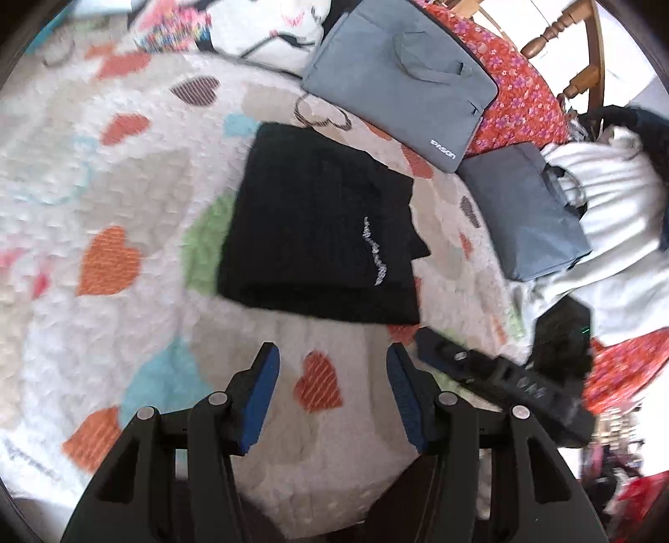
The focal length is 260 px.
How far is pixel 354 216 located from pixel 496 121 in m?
0.609

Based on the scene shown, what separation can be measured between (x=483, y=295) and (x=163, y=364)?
0.455m

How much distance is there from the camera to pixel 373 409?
7.96 inches

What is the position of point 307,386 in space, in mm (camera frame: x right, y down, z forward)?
(-19, 79, 183)

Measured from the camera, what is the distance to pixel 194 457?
48 mm

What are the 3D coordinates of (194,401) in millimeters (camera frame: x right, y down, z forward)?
(-91, 79, 138)

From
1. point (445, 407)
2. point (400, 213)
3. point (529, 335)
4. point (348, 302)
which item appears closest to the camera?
point (445, 407)

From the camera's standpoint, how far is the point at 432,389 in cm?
8.2

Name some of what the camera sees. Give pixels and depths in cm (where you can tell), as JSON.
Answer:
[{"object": "heart-patterned quilt", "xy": [126, 201], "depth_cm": 16.0}, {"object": "black pants", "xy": [322, 226], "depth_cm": 18.4}, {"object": "white garment", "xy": [615, 188]}, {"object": "wooden chair", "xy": [596, 52]}]

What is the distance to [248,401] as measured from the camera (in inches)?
3.00

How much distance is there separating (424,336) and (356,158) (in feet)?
0.633

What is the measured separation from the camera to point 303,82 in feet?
1.123

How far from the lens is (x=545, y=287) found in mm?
466

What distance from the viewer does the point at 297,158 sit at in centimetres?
19.6

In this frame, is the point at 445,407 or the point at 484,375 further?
the point at 484,375

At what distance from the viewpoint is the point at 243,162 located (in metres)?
0.240

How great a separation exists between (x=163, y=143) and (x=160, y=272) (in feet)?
0.501

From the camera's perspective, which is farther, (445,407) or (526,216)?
(526,216)
